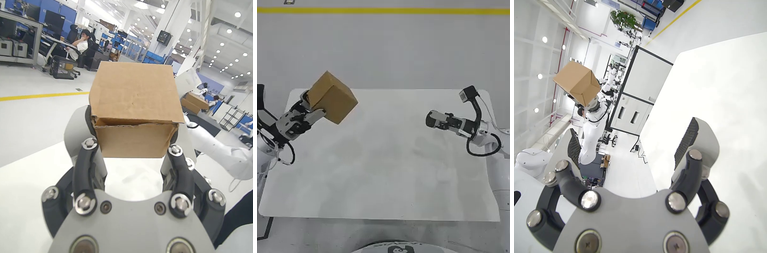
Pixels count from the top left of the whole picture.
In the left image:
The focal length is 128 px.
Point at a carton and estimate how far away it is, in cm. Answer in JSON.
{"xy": [135, 104], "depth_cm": 10.4}
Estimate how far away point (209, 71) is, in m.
7.618
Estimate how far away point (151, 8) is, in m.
6.958
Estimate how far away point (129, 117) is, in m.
0.097
